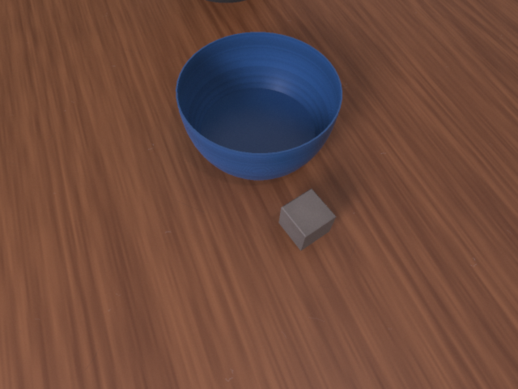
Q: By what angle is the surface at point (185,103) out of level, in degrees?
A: 82 degrees
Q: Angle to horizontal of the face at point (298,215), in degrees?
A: 0 degrees
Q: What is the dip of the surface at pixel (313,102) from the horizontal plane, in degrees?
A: 67 degrees
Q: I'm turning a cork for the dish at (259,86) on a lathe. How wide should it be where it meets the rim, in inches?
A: 4.5 inches
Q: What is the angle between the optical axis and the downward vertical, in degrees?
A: 29 degrees
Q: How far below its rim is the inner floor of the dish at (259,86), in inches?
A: 1.9 inches
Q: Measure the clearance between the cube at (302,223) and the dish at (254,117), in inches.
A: 0.8 inches
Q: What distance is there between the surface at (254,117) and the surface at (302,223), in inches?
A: 4.5 inches
